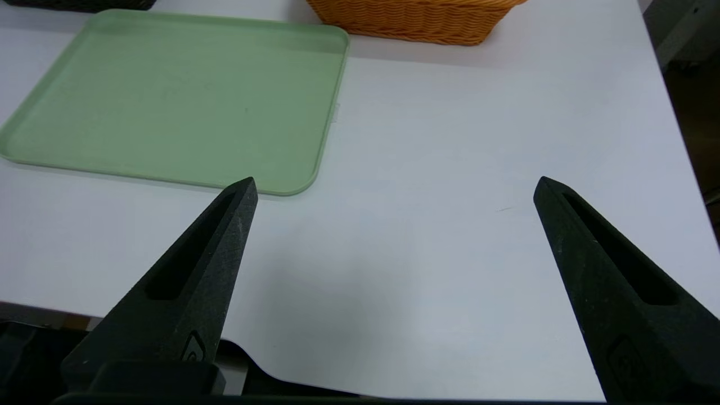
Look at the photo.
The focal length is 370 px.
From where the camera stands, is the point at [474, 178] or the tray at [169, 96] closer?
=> point at [474, 178]
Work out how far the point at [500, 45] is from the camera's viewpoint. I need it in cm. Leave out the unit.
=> 48.8
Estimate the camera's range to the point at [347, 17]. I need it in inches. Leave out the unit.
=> 18.7
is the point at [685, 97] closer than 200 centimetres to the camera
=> yes
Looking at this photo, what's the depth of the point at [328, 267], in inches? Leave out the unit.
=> 13.6
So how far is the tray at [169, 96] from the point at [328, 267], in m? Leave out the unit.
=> 0.303
